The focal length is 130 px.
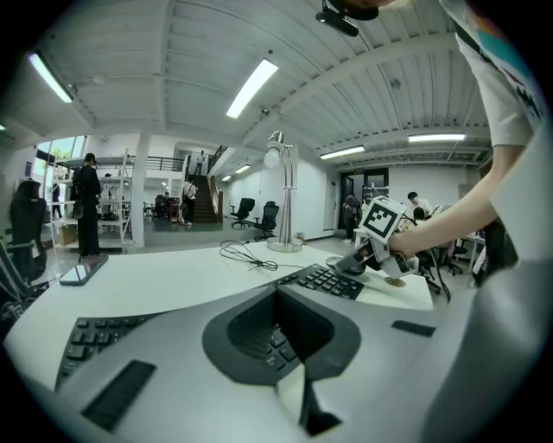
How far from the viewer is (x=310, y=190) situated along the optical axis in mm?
3936

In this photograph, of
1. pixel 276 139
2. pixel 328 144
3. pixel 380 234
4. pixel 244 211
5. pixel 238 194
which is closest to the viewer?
pixel 380 234

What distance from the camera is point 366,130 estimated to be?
2.337m

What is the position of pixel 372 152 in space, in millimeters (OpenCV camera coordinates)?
(2929, -2108, 3201)

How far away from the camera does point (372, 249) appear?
22.2 cm

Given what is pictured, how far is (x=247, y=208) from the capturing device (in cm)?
456.3

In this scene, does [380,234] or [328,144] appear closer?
[380,234]

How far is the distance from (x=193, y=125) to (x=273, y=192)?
293.2 cm

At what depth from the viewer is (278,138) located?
15.33 inches

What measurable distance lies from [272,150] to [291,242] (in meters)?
0.345

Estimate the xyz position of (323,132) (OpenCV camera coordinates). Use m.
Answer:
(1.152, -2.192, 2.767)

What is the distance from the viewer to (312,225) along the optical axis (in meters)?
4.201

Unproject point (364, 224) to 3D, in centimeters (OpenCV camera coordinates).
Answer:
(17.1, 0.5, 22.8)

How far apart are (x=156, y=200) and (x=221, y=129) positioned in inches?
158.47

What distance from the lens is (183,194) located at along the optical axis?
3.682 m

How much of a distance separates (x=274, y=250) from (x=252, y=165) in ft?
17.487

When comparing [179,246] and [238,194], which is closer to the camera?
[179,246]

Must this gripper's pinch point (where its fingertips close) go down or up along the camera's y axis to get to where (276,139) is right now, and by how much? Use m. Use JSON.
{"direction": "up", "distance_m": 0.321}

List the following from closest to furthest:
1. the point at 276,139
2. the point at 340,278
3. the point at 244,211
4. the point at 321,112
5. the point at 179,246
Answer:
the point at 340,278
the point at 276,139
the point at 321,112
the point at 179,246
the point at 244,211

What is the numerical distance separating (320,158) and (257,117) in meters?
2.586

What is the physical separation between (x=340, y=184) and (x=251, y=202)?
3736 mm

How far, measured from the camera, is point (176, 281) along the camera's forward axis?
0.694 ft

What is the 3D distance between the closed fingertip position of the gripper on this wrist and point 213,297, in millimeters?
162

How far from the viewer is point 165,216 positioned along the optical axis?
4167 mm

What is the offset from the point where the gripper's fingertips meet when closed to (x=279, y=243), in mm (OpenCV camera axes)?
(3, 30, 387)

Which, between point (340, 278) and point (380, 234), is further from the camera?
point (340, 278)

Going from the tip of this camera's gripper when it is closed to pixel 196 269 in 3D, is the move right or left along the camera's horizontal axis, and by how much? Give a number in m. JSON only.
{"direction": "left", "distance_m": 0.199}
